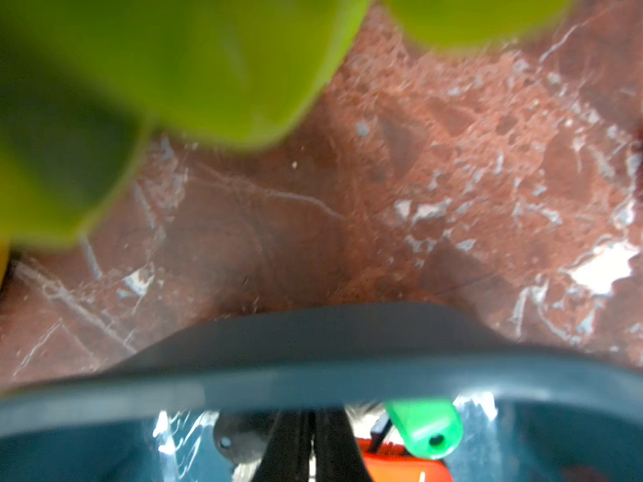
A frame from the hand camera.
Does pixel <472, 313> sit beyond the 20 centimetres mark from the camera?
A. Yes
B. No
B
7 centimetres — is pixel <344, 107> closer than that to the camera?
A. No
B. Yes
A
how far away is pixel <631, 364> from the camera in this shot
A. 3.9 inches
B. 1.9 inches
A
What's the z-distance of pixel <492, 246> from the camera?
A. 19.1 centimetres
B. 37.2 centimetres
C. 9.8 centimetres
C
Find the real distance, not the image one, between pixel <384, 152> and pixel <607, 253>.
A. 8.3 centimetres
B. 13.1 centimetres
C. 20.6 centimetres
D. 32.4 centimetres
A
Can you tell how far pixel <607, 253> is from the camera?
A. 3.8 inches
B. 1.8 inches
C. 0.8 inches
A
